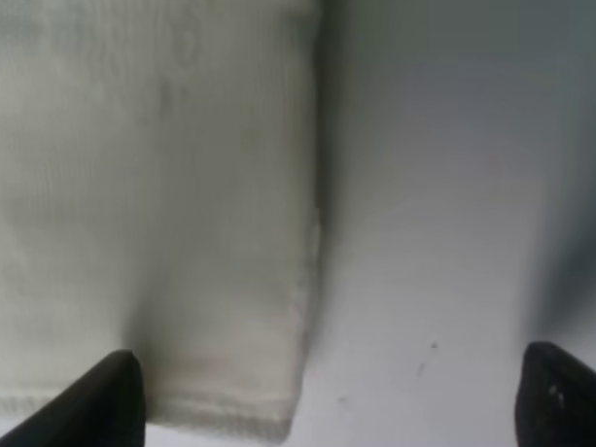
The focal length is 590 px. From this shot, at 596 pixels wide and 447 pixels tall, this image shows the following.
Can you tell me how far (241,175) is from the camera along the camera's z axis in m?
0.115

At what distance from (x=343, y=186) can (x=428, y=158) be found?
1.8 cm

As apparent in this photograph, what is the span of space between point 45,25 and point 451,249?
0.089m

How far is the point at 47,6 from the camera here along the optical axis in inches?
4.21

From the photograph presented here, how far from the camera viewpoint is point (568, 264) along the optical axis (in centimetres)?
12.2

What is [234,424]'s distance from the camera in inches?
5.18

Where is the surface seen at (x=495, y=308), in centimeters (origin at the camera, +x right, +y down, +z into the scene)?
(4.2, 1.8, 12.7)

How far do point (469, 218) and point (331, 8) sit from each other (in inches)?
1.94

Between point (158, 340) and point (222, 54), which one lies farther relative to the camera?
point (158, 340)

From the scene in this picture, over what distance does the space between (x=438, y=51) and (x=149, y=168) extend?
59 mm

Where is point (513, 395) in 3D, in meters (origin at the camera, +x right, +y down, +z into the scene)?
(0.049, 0.039, 0.135)

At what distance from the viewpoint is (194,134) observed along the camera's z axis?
0.113 meters

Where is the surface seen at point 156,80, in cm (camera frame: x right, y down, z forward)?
(-2.6, -2.7, 11.0)

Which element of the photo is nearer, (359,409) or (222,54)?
(222,54)

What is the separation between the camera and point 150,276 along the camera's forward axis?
0.124 m

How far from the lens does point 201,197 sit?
0.118 metres

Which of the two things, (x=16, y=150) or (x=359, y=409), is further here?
(x=359, y=409)

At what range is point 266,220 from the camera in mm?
118

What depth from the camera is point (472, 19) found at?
4.24 inches

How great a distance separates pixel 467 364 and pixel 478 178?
4.3 centimetres

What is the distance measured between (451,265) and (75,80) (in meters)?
0.083
